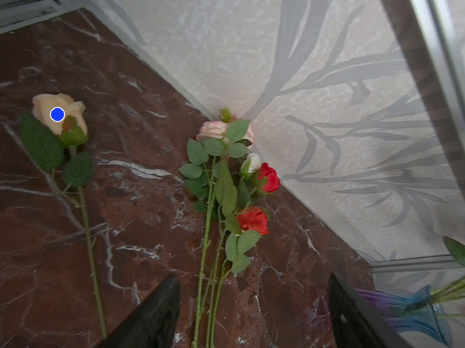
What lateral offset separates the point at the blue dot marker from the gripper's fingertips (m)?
0.226 meters left
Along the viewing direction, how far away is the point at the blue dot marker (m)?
0.228 meters
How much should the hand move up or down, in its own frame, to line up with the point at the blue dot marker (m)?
0.043 meters up
